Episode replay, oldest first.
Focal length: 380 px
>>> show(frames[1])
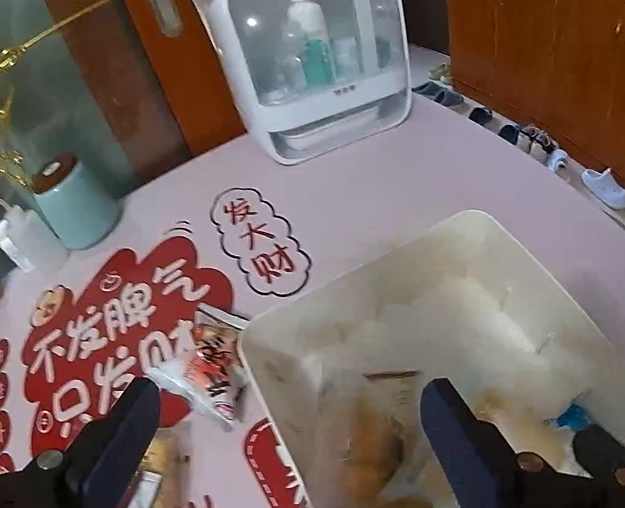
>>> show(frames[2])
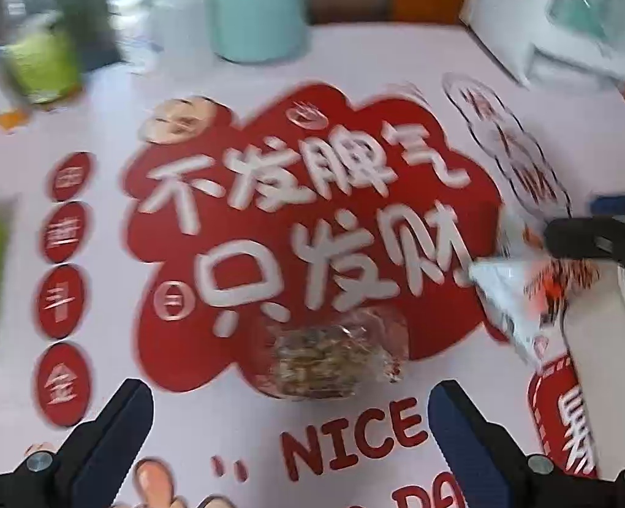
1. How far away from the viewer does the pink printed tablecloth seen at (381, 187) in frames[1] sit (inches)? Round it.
Approximately 19 inches.
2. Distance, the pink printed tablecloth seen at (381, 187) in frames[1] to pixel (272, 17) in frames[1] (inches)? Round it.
Approximately 11 inches.
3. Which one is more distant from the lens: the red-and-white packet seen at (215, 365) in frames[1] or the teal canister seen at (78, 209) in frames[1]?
The teal canister.
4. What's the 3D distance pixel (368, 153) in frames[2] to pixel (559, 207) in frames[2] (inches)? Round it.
Approximately 8 inches.
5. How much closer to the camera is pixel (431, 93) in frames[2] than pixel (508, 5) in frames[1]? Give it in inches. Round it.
38 inches.
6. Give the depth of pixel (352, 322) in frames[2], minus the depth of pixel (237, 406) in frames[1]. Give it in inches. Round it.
-3 inches.
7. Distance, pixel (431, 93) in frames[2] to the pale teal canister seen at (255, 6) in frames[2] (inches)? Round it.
Approximately 8 inches.
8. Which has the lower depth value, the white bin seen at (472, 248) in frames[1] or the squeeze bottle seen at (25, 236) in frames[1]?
The white bin.
